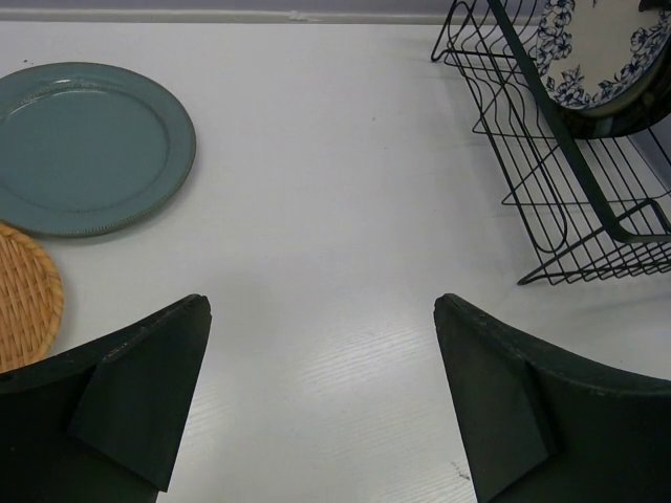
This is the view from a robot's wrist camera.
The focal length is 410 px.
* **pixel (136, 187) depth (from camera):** 0.415 m.
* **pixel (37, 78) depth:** 0.437 m.
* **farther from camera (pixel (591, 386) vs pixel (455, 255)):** Pixel (455, 255).
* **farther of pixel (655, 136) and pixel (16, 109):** Pixel (655, 136).
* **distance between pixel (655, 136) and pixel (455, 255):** 0.471 m.
